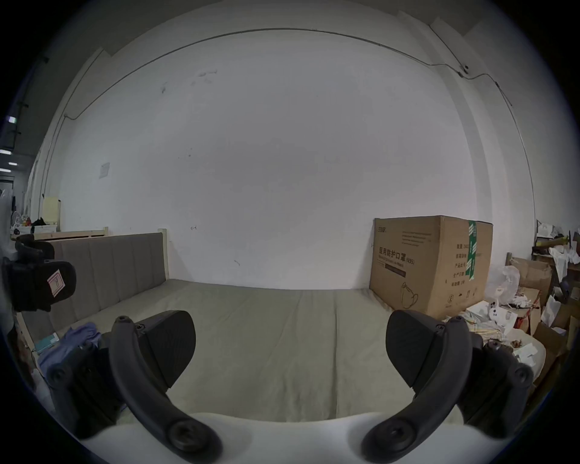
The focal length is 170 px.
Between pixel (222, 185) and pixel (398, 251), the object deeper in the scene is pixel (222, 185).
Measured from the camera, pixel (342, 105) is 1040 millimetres away.
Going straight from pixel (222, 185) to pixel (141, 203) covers 793 millimetres.
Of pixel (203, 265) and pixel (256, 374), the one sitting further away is pixel (203, 265).
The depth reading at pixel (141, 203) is 1074 millimetres.
